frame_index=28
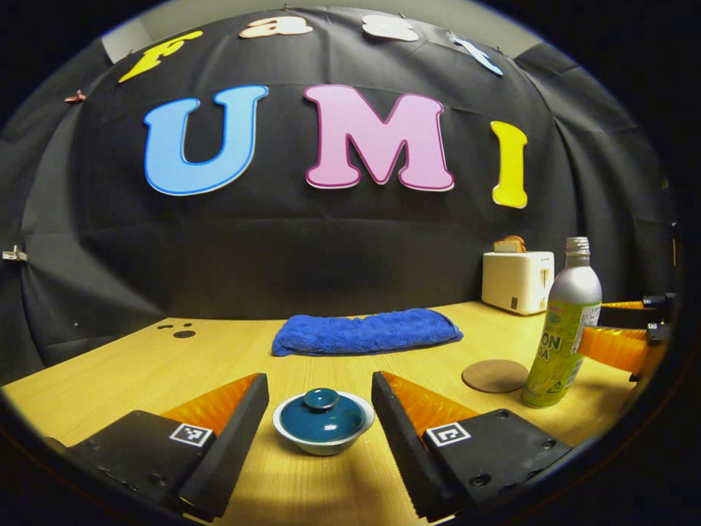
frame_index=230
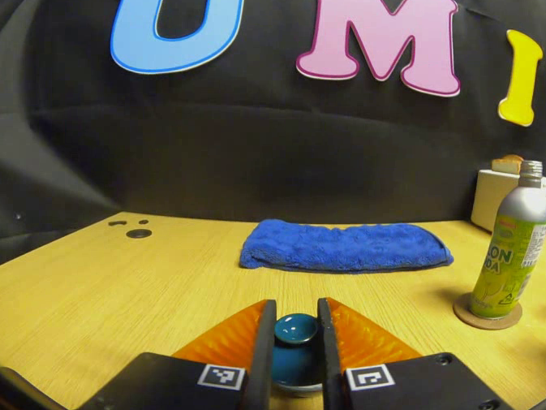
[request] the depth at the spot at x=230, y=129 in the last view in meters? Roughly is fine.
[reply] 0.47 metres
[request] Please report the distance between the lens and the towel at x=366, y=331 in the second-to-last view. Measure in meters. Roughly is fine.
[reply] 0.40 metres
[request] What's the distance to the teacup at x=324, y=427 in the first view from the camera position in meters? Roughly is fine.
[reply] 0.12 metres
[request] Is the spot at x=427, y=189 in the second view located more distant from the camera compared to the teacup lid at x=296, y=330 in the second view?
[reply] Yes
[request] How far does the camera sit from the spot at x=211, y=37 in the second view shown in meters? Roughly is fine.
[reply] 0.38 metres
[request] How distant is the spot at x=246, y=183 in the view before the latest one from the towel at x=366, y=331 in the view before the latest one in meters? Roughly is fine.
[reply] 0.42 metres
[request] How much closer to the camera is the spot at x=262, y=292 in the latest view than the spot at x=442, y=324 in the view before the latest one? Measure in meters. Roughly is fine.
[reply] 0.10 metres
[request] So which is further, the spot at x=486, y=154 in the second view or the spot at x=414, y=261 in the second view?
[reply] The spot at x=486, y=154 in the second view
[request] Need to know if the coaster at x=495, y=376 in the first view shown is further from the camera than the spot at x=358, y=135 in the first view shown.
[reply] No
